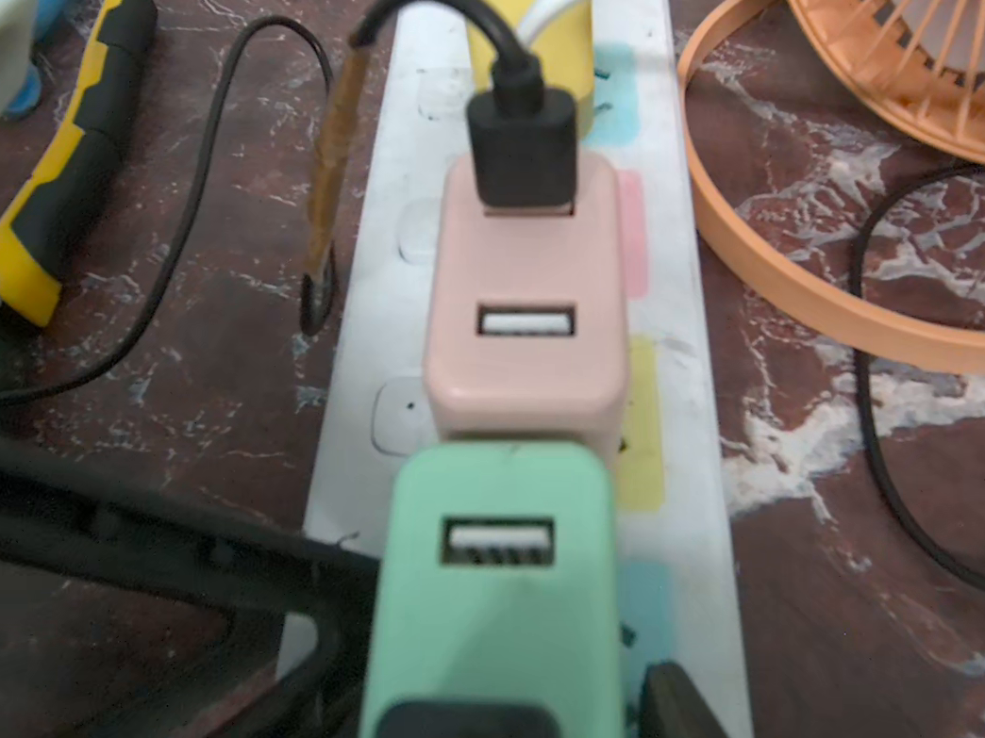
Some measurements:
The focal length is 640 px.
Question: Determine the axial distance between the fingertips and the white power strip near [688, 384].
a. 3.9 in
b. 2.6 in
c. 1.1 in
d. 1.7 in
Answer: d. 1.7 in

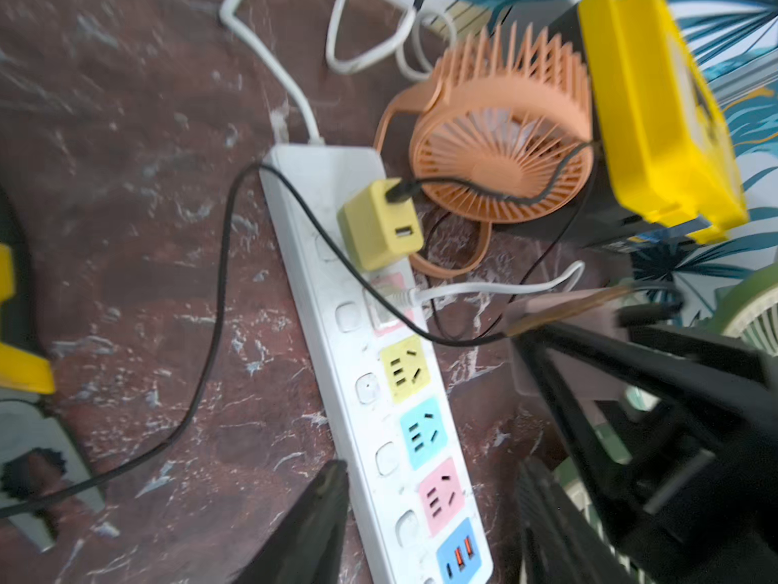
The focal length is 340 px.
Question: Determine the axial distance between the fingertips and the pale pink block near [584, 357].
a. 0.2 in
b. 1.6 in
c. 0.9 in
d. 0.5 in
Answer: b. 1.6 in

